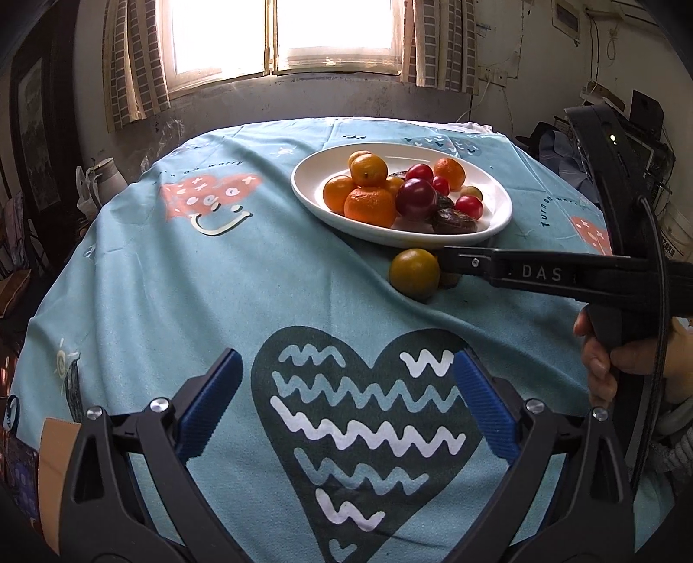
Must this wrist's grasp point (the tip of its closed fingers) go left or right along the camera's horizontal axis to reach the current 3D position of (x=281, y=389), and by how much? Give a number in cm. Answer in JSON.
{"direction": "left", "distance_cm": 3.8}

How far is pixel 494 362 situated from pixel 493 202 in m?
0.206

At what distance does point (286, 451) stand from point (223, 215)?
24.9 cm

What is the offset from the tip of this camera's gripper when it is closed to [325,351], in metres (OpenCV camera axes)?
(-0.013, 0.014, 0.033)

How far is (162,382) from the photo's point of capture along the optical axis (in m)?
0.131

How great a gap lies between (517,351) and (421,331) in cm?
7.5

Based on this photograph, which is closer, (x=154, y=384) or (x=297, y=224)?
(x=154, y=384)

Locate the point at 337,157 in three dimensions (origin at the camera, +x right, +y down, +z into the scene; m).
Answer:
(-0.012, -0.164, 0.347)

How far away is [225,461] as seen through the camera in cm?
10.7

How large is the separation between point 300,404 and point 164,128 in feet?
4.131

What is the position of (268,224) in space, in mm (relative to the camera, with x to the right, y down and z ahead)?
(-79, -50, 259)

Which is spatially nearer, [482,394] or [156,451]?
[156,451]

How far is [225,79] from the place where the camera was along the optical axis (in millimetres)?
799

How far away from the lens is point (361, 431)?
0.127m

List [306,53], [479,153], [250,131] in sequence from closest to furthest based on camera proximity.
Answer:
[479,153]
[250,131]
[306,53]

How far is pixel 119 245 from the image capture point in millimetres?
220

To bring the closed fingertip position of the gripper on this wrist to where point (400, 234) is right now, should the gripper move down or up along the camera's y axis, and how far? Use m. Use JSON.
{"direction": "up", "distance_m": 0.065}

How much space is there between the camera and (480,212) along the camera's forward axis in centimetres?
24.9

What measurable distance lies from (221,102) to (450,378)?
124.1 cm

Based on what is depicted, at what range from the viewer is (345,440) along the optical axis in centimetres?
12.2

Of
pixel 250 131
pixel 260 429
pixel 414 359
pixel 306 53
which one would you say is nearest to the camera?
pixel 260 429

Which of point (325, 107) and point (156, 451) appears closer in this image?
point (156, 451)

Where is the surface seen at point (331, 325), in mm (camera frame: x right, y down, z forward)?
(-10, 34, 179)

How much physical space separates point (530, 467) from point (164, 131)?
4.331 ft

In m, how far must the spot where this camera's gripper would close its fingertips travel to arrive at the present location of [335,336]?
0.043

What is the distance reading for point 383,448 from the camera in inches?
4.63

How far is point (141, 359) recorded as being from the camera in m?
0.136
